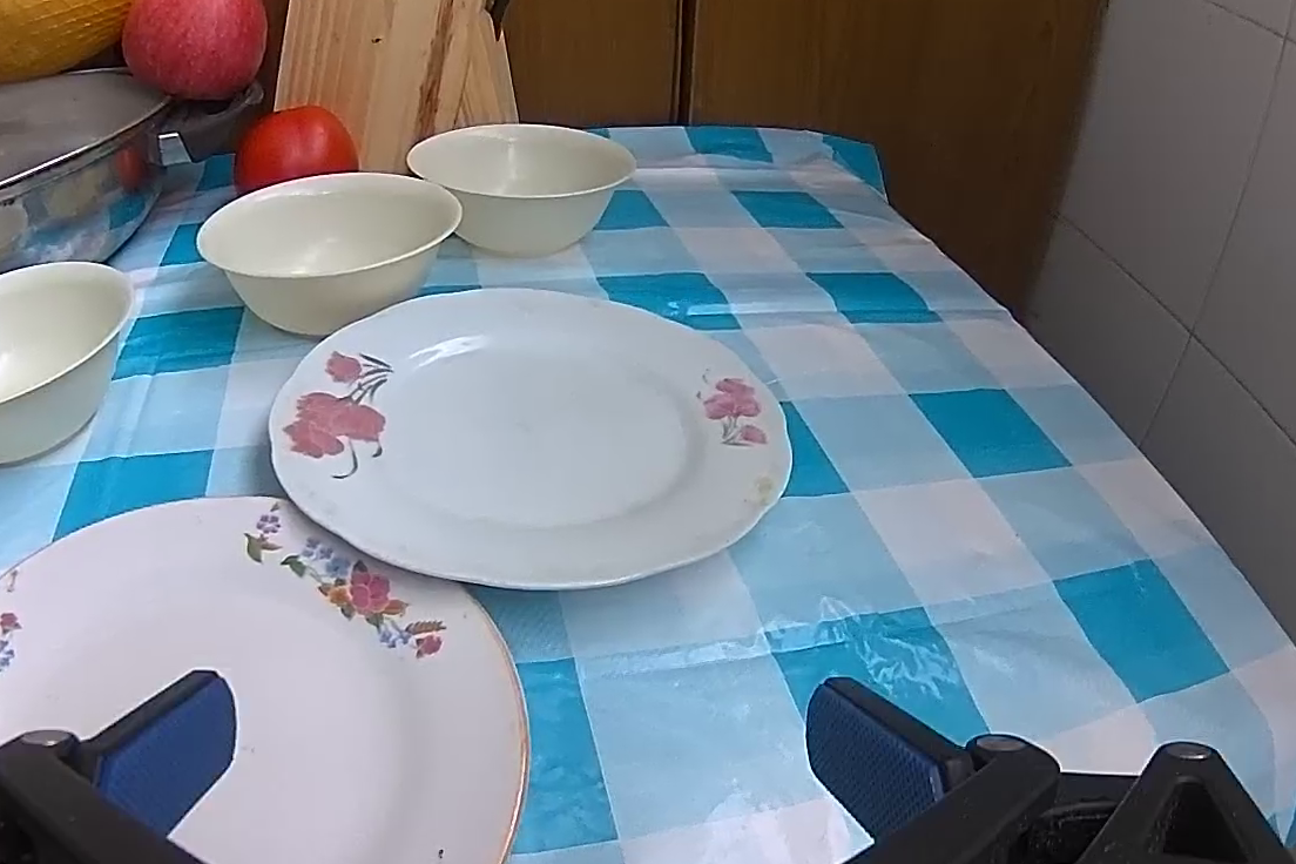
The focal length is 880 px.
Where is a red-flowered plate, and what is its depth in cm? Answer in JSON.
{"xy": [538, 429], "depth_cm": 30.9}
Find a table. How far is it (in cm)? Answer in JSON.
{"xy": [1101, 487], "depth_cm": 29.7}
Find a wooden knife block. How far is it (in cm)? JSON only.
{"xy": [403, 6], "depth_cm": 43.6}
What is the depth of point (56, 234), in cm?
36.7
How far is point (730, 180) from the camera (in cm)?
52.8
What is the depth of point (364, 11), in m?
0.438
